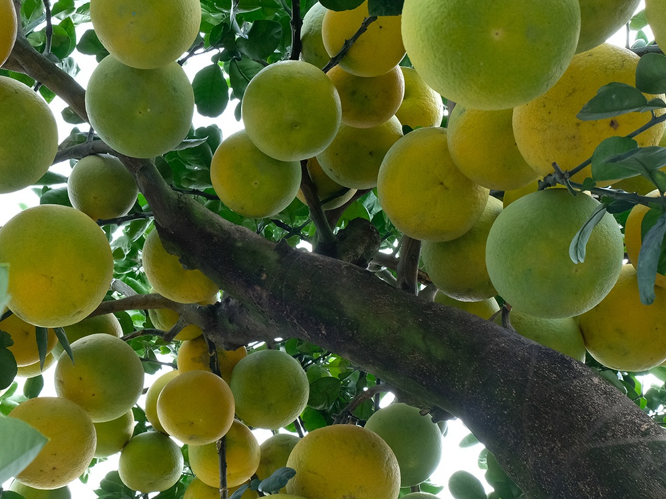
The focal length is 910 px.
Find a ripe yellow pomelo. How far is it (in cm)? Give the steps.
Pixel: (490, 22)
Opposite edges: (402, 40), (578, 5)
Size in pixels = sqrt((578 - 402)**2 + (40 - 5)**2) = 179 px
Actual size ~ 14.8 cm
Depth = focal length * actual size / size in pixels = 910 * 14.8 / 179 = 75.2 cm
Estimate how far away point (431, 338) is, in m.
0.932
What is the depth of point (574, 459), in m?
0.773
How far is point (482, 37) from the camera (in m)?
0.745
